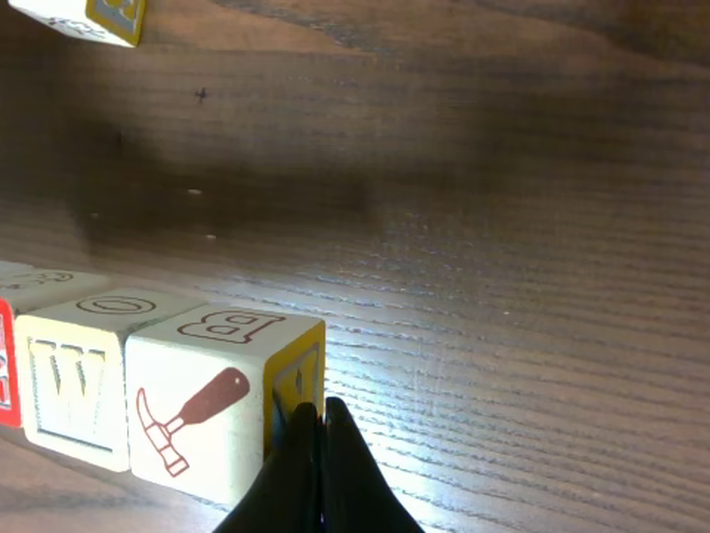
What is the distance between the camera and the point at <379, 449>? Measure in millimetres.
173 millimetres
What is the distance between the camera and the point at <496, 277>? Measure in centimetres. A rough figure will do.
16 centimetres
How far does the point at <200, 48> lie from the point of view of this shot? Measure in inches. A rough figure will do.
7 inches
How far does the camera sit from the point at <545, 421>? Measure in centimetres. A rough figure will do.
16 centimetres
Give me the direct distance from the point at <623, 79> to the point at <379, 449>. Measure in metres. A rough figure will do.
0.14 metres
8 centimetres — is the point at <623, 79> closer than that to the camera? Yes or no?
no
